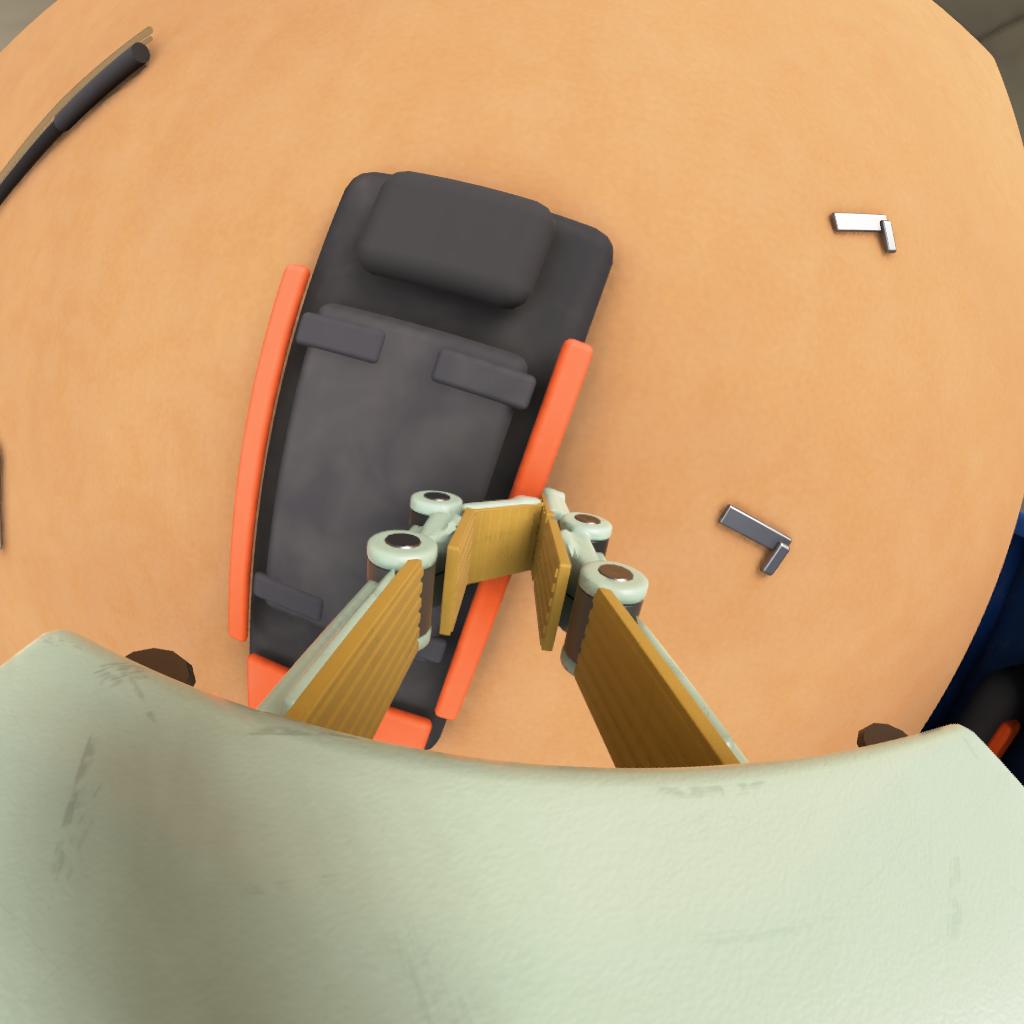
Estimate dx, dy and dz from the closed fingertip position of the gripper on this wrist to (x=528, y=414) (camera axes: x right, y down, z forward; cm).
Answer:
(0.5, -5.5, 0.7)

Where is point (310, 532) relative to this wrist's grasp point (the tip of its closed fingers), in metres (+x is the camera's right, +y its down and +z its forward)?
(-0.105, 0.002, 0.007)

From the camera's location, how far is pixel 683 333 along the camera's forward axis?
220 millimetres

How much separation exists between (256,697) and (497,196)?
0.325m

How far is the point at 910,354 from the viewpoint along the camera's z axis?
0.213 m

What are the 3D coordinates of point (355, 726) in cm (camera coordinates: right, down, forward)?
(-3.1, 4.3, 7.7)

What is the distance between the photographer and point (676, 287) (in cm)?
21.3

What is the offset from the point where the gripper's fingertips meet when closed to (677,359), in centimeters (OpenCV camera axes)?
(9.0, -9.4, 2.5)

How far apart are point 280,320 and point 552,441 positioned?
143mm

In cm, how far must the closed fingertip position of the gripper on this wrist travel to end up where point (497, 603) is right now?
4.2

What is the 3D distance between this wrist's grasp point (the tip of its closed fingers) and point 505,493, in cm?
2.6

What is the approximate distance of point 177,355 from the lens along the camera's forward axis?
22.3 centimetres

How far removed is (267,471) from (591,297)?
194 mm

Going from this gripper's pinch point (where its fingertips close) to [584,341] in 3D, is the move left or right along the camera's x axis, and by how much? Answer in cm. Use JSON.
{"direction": "right", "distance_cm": 3.4}

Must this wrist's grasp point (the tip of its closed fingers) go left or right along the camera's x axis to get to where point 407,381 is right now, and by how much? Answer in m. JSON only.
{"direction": "left", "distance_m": 0.049}

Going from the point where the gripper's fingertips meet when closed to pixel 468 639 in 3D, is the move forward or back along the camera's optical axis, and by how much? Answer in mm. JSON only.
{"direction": "forward", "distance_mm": 23}

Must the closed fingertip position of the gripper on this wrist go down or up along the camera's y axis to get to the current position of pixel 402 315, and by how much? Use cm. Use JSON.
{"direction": "up", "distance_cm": 10.3}

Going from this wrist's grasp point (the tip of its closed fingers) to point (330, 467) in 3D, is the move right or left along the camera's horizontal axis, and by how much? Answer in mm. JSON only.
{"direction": "left", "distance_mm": 89}

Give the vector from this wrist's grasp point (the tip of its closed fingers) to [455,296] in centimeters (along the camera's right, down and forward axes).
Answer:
(-2.9, -11.1, -1.0)

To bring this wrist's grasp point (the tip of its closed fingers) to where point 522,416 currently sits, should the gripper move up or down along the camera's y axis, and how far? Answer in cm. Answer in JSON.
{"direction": "up", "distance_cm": 5.4}
